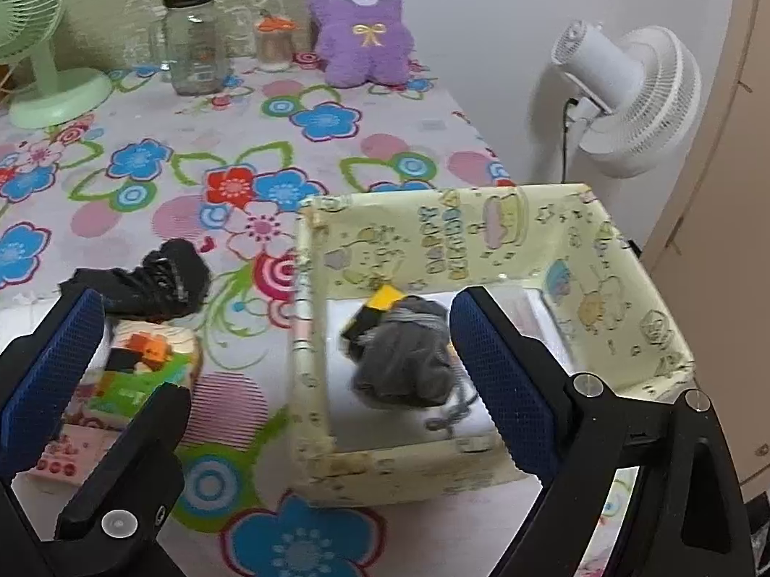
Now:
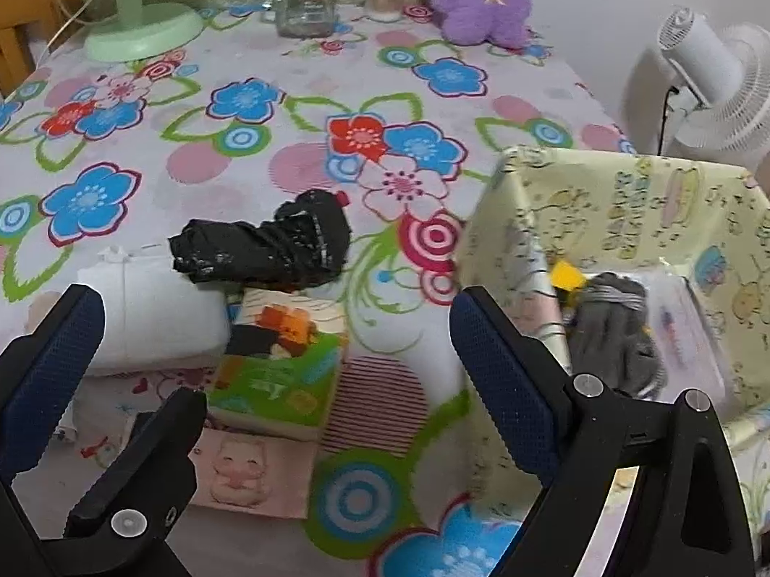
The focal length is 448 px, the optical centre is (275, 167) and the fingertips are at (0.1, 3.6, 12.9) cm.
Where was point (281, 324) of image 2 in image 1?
[144, 347]
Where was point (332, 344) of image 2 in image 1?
[183, 361]
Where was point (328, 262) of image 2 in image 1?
[184, 297]
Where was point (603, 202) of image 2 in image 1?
[412, 234]
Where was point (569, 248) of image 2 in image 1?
[391, 274]
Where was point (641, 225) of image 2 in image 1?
[464, 249]
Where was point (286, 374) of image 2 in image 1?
[145, 384]
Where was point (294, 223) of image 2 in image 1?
[156, 267]
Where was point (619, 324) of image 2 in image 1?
[410, 340]
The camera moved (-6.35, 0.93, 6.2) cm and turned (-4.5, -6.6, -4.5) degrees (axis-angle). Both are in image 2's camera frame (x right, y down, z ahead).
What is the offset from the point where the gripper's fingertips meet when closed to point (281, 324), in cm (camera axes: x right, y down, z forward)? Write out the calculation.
Match in image 1: (144, 347)
Lens distortion: too large to triangulate
Depth by eye ≈ 21.6 cm
Right of the camera ≈ 0.3 cm
Down from the camera ≈ 7.9 cm
Offset = (right, down, depth) - fingertips = (0.3, 7.9, 21.6) - (0.1, 3.6, 12.9) = (0.2, 4.3, 8.7) cm
Between the fingers? no
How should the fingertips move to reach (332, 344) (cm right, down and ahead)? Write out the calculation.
Match in image 1: (183, 361)
Lens distortion: too large to triangulate
Depth by eye ≈ 20.7 cm
Right of the camera ≈ 2.8 cm
Down from the camera ≈ 8.8 cm
Offset = (right, down, depth) - fingertips = (2.8, 8.8, 20.7) - (0.1, 3.6, 12.9) = (2.7, 5.2, 7.8) cm
Between the fingers? no
